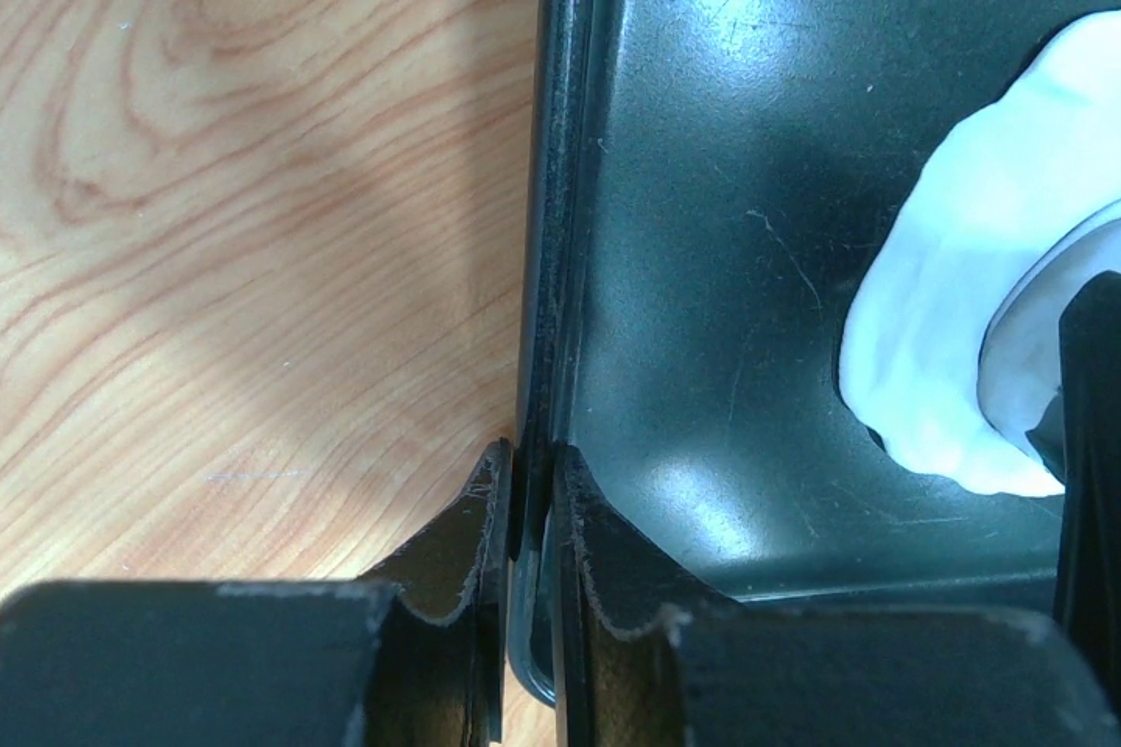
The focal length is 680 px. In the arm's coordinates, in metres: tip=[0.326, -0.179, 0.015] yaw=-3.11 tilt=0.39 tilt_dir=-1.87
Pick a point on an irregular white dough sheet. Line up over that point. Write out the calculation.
Irregular white dough sheet: pixel (1079, 139)
Going straight down, the gripper lands at: (530, 442)
Offset right in the picture ~ 0.109 m
Offset up in the picture ~ 0.067 m
Picture right, in the arm's axes = (cos(yaw), sin(yaw)) = (cos(-3.11), sin(-3.11)) = (-1.000, -0.032)
Picture up, in the arm's axes = (-sin(yaw), cos(yaw)) = (0.032, -1.000)
Move = offset right * picture right + offset up * picture up = 0.109 * (-1.000, -0.032) + 0.067 * (0.032, -1.000) = (-0.107, -0.070) m
Target = tip + move = (0.326, -0.179) + (-0.107, -0.070) = (0.219, -0.249) m
Length of the move = sqrt((-0.107)**2 + (-0.070)**2) = 0.128 m
Lined up before the move (within 0.02 m)? 0.128 >= 0.02, so no
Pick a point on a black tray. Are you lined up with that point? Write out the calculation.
Black tray: pixel (744, 117)
Going straight down, the gripper lands at: (530, 442)
Offset right in the picture ~ 0.039 m
Offset up in the picture ~ 0.070 m
Picture right, in the arm's axes = (cos(yaw), sin(yaw)) = (cos(-3.11), sin(-3.11)) = (-1.000, -0.032)
Picture up, in the arm's axes = (-sin(yaw), cos(yaw)) = (0.032, -1.000)
Move = offset right * picture right + offset up * picture up = 0.039 * (-1.000, -0.032) + 0.070 * (0.032, -1.000) = (-0.037, -0.071) m
Target = tip + move = (0.326, -0.179) + (-0.037, -0.071) = (0.289, -0.250) m
Length of the move = sqrt((-0.037)**2 + (-0.071)**2) = 0.080 m
Lined up (within 0.02 m)? 0.080 >= 0.02, so no
